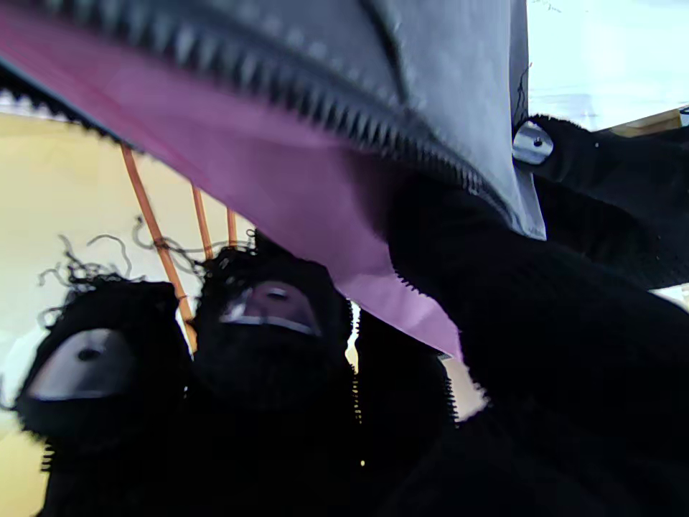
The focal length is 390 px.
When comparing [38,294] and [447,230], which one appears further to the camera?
[38,294]

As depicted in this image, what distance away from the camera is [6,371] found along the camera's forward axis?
0.32 metres

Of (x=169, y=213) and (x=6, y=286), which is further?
(x=169, y=213)

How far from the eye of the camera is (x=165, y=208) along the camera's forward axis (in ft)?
1.54

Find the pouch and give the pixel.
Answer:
(448, 79)

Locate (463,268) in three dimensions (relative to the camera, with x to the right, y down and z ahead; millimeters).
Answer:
(23, 2, 78)

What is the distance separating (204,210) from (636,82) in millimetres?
560

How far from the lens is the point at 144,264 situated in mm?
432

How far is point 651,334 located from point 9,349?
0.44 m

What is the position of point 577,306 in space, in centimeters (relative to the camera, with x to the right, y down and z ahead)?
(3.6, 0.7, 6.5)

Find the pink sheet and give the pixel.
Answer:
[275,179]

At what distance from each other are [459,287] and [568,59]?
45.7 cm

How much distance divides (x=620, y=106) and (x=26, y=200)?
2.488 feet

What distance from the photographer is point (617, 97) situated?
0.56 meters

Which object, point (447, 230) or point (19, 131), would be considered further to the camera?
point (19, 131)

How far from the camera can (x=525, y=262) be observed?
73mm

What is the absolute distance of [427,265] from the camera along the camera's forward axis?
3.38 inches

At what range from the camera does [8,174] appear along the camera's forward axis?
357 mm

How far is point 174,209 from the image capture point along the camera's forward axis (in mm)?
478
